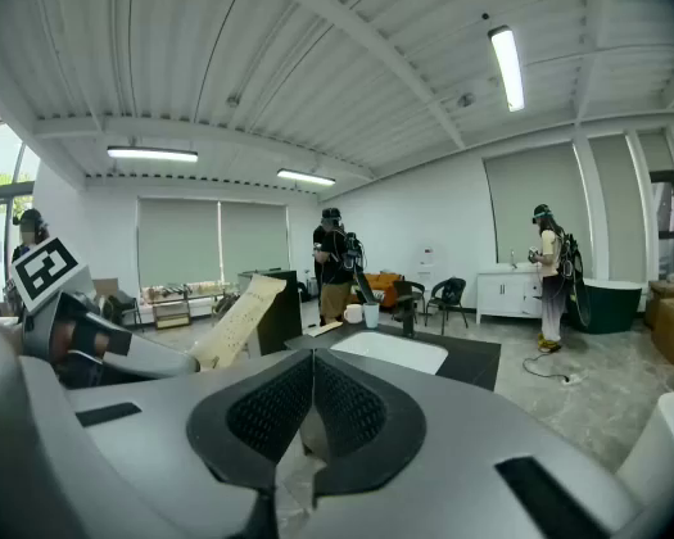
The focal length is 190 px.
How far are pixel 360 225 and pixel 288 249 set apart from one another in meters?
1.89

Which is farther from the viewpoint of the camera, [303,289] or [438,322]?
[303,289]

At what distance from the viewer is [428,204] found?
3.16m

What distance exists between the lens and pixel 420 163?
295.9 centimetres

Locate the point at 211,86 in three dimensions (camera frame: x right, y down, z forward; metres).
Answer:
(-1.165, -1.723, 1.135)

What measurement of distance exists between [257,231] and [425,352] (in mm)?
4341

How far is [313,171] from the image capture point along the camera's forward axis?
3.42m

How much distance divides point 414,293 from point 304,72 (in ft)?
10.39

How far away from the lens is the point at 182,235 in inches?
128.02

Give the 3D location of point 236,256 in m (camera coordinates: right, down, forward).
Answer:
(-2.256, -0.280, 4.009)

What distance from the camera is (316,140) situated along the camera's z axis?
246.7 centimetres

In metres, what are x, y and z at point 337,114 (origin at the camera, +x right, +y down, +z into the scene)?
(0.034, -1.859, 1.918)

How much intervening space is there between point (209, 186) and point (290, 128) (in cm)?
243.2

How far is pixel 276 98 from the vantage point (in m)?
1.51

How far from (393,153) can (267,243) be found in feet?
10.97

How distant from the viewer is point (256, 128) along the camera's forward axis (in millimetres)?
1990

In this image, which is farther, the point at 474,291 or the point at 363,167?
the point at 363,167

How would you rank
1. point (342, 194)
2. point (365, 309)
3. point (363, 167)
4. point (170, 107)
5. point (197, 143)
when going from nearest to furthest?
point (365, 309)
point (170, 107)
point (197, 143)
point (363, 167)
point (342, 194)

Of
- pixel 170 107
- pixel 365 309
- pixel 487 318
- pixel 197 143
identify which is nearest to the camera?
pixel 365 309

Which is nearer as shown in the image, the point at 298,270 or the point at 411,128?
the point at 411,128

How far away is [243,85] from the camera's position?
1.24 meters

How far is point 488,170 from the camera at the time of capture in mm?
2428

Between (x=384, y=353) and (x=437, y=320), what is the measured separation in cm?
248.2
